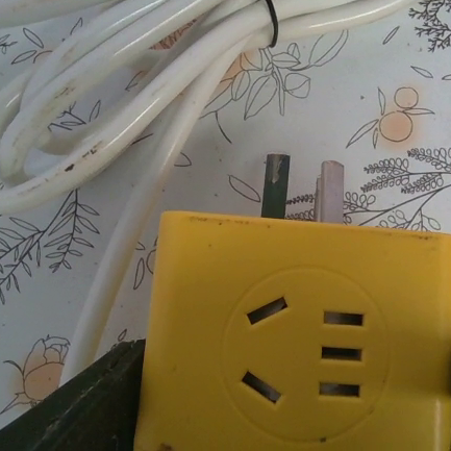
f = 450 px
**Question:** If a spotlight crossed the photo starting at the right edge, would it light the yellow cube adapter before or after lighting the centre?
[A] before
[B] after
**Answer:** A

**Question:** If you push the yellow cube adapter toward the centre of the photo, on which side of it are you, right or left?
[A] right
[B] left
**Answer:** A

